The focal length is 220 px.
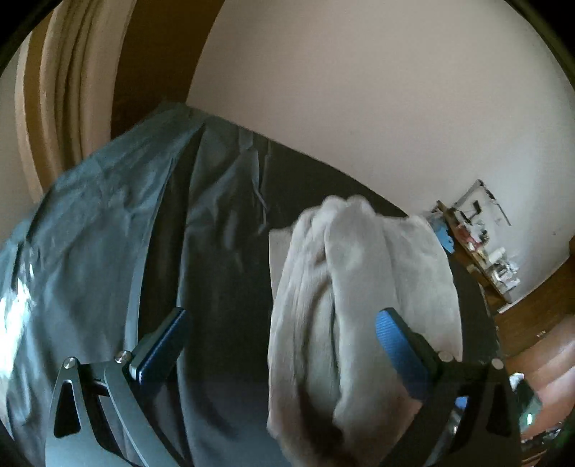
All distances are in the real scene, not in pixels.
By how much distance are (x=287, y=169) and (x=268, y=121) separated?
124.8 centimetres

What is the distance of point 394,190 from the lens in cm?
164.3

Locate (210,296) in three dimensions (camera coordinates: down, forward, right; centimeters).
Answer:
(5.6, 19.7, -7.3)

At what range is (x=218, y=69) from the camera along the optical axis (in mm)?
1115

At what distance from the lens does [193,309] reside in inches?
7.13

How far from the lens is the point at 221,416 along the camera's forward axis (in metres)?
0.13

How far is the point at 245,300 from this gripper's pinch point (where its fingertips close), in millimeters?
94

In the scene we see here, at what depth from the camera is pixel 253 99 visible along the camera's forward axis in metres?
1.28

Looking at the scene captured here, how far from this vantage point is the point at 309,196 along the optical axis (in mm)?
365

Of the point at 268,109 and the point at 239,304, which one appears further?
the point at 268,109

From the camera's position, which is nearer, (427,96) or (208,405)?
(208,405)

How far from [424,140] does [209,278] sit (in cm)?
171.5

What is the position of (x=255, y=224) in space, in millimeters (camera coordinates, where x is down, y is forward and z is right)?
(-18, 278, -40)

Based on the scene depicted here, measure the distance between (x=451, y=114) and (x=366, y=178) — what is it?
91.2 cm

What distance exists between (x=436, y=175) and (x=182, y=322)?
194.7cm

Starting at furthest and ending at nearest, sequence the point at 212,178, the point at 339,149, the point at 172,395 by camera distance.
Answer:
the point at 339,149 > the point at 212,178 > the point at 172,395

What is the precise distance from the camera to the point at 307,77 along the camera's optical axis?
1.13 meters

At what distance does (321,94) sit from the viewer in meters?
1.21

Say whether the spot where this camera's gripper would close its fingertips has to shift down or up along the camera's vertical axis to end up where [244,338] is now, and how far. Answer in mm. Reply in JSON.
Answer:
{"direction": "down", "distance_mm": 59}

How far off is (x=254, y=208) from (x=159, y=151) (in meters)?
0.18

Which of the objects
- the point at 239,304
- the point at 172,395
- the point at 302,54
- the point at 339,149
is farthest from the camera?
the point at 339,149

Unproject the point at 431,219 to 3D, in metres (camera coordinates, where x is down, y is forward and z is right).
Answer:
(-0.172, 1.654, 1.306)

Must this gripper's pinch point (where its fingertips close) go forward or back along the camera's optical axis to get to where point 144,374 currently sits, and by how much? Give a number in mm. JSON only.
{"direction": "back", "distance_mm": 76}

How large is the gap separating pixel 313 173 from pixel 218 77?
1.35 m

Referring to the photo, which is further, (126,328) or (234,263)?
(234,263)

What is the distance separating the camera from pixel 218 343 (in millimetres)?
172

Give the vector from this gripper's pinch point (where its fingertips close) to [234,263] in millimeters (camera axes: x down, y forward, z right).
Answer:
(-8, 101, -57)
